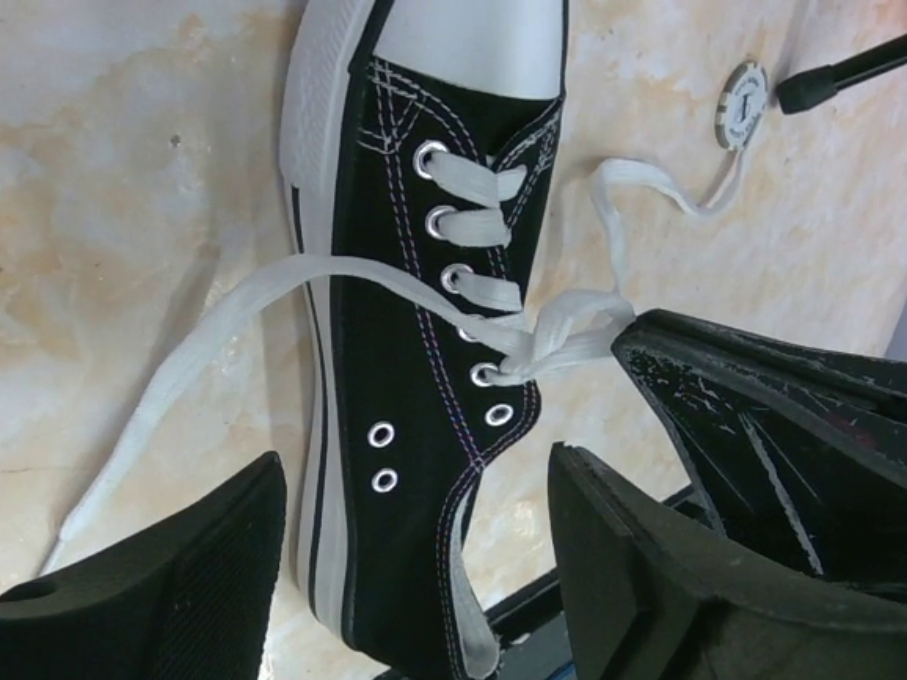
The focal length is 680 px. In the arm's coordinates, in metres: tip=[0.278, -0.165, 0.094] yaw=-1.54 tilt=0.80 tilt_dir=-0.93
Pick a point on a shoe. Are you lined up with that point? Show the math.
Shoe: pixel (421, 126)
Spot straight below the gripper: (253, 351)
Offset right in the image: about 0.030 m
Offset up in the image: about 0.066 m
Image right, in the arm's axes = (cos(yaw), sin(yaw)) = (cos(-1.54), sin(-1.54)) = (0.031, -1.000)
Image up, in the arm's axes = (-sin(yaw), cos(yaw)) = (1.000, 0.031)
Move = offset right * image right + offset up * image up = 0.030 * (0.031, -1.000) + 0.066 * (1.000, 0.031) = (0.067, -0.028) m
Goal = tip + move = (0.278, -0.165) + (0.067, -0.028) = (0.345, -0.193) m
Distance to move = sqrt(0.067^2 + (-0.028)^2) = 0.073 m
Lined up (within 0.02 m)? 0.073 >= 0.02, so no
